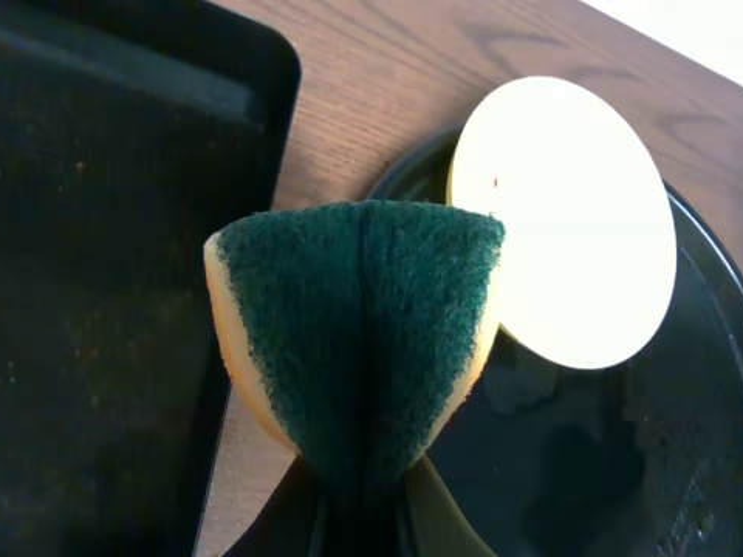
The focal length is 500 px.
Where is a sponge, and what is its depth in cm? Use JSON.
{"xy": [352, 283], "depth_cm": 7.8}
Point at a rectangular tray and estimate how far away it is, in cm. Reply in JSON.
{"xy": [73, 123], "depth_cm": 24.2}
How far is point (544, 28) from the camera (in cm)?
42.7
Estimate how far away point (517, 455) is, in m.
0.282
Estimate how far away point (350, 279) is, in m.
0.079
